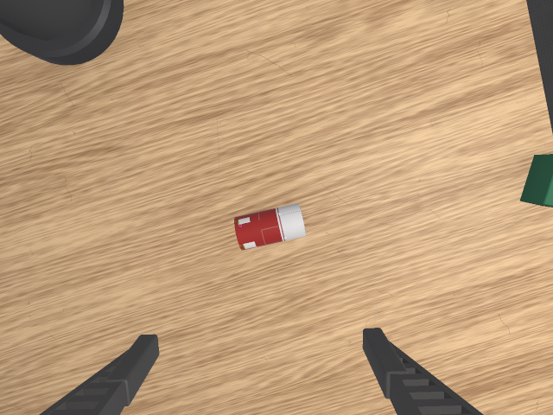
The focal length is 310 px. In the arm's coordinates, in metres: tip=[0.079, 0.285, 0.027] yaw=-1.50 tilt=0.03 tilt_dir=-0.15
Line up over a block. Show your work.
Block: at (539, 181)
Where the gripper would land: (266, 269)
Offset right in the picture: about 0.208 m
Offset up in the picture: about 0.065 m
Picture right, in the arm's axes = (cos(yaw), sin(yaw)) = (cos(-1.50), sin(-1.50)) = (0.071, -0.997)
Picture up, in the arm's axes = (-sin(yaw), cos(yaw)) = (0.997, 0.071)
Move = offset right * picture right + offset up * picture up = 0.208 * (0.071, -0.997) + 0.065 * (0.997, 0.071) = (0.080, -0.203) m
Target = tip + move = (0.079, 0.285) + (0.080, -0.203) = (0.159, 0.082) m
Distance to move = sqrt(0.080^2 + (-0.203)^2) = 0.218 m
Already lined up (within 0.02 m)? 0.218 >= 0.02, so no
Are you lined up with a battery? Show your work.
Battery: at (270, 226)
Where the gripper would land: (266, 269)
Offset right in the picture: about 0.005 m
Offset up in the picture: about 0.040 m
Picture right, in the arm's axes = (cos(yaw), sin(yaw)) = (cos(-1.50), sin(-1.50)) = (0.071, -0.997)
Picture up, in the arm's axes = (-sin(yaw), cos(yaw)) = (0.997, 0.071)
Move = offset right * picture right + offset up * picture up = 0.005 * (0.071, -0.997) + 0.040 * (0.997, 0.071) = (0.040, -0.002) m
Target = tip + move = (0.079, 0.285) + (0.040, -0.002) = (0.119, 0.283) m
Distance to move = sqrt(0.040^2 + (-0.002)^2) = 0.040 m
Lined up (within 0.02 m)? 0.040 >= 0.02, so no
